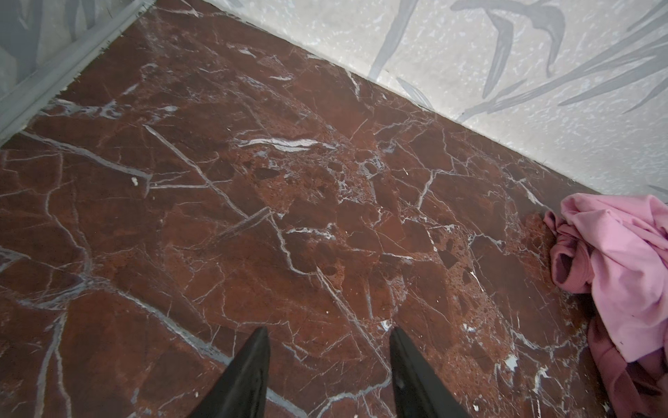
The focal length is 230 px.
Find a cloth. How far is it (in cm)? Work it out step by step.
Pixel: (609, 253)
Edges: (606, 196), (606, 388)
Size in the image = 388 - 196 = 192 px
True size: about 27.4 cm
Distance from the camera = focal length * true size / size in the image = 230 * 27.4 / 192 = 32.8 cm
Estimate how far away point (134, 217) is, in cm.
20.9
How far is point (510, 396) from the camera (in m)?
0.264
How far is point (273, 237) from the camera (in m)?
0.245
